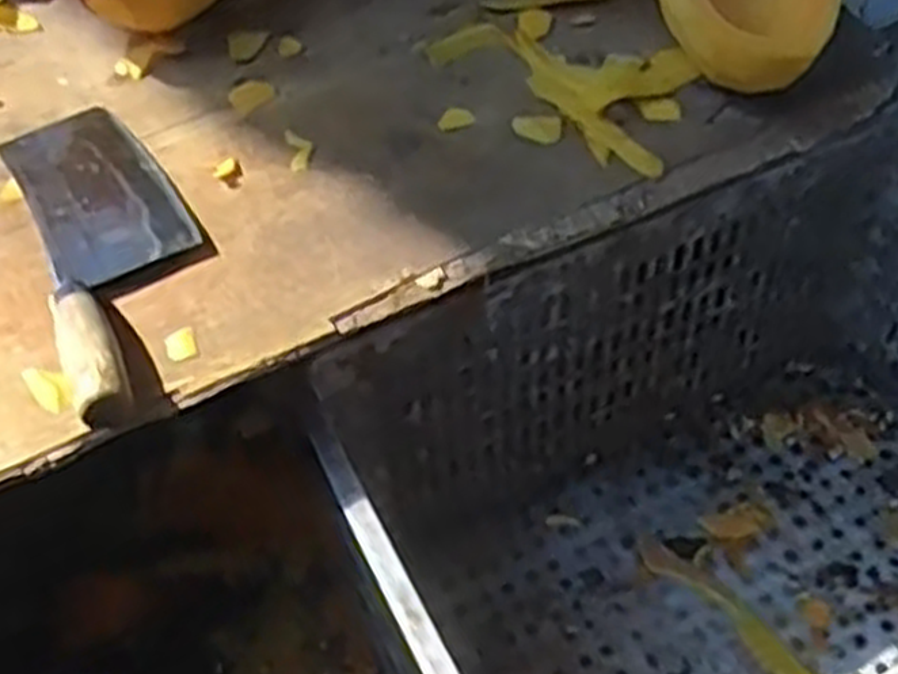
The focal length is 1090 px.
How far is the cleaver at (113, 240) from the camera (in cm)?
62.4
